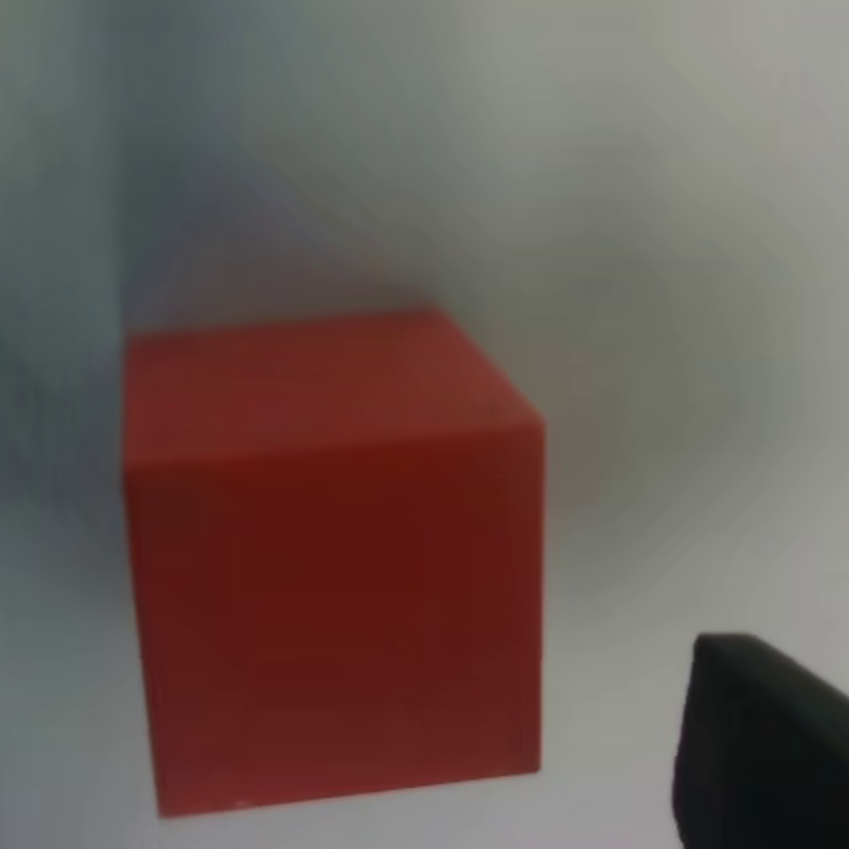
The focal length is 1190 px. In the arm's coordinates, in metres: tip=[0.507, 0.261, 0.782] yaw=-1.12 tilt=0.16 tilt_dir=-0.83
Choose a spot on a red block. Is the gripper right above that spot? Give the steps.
Red block: pixel (335, 555)
Where the gripper would land: (301, 675)
Gap right in the picture: about 0.002 m
Gap up in the picture: about 0.016 m
Picture right, in the arm's axes = (cos(yaw), sin(yaw)) = (cos(-1.12), sin(-1.12)) = (0.436, -0.900)
Picture up, in the arm's axes = (-sin(yaw), cos(yaw)) = (0.900, 0.436)
Move = gap right * picture right + gap up * picture up = 0.002 * (0.436, -0.900) + 0.016 * (0.900, 0.436) = (0.015, 0.005) m
Target = tip + move = (0.507, 0.261) + (0.015, 0.005) = (0.522, 0.266) m
Length of the move = sqrt(0.015^2 + 0.005^2) = 0.016 m
Lined up (within 0.02 m)? 0.016 < 0.02, so yes
